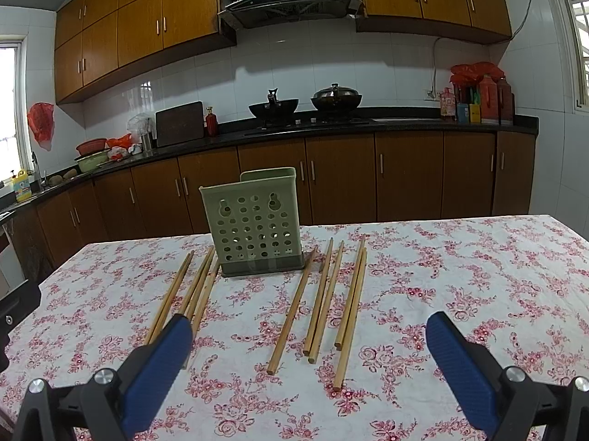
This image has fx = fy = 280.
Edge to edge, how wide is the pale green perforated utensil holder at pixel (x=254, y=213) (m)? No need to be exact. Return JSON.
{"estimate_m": 0.13}

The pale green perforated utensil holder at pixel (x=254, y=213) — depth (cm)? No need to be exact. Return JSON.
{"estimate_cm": 38}

